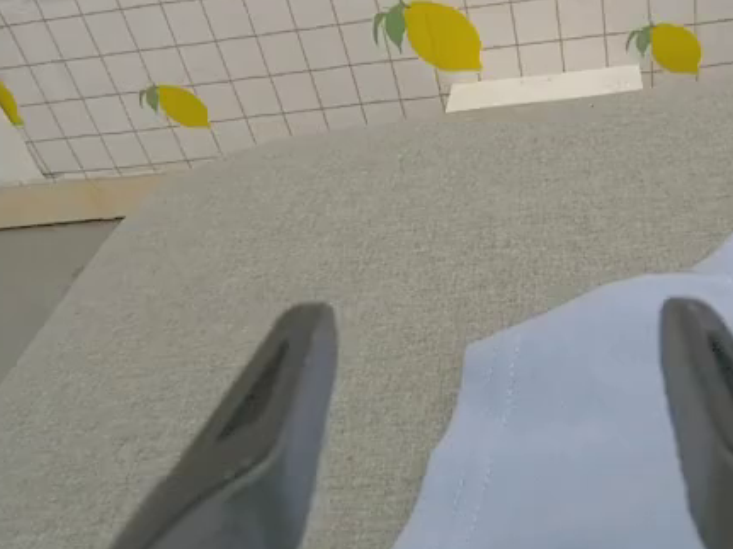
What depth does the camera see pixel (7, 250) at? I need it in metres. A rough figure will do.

~1.21 m.

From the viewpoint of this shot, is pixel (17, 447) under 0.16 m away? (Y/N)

N.

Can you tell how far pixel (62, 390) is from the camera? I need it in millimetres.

~352 mm.

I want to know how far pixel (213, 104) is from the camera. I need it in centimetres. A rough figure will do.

~104 cm.

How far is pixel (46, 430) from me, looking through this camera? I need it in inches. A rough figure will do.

~13 in.

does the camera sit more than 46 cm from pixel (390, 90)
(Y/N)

Y.

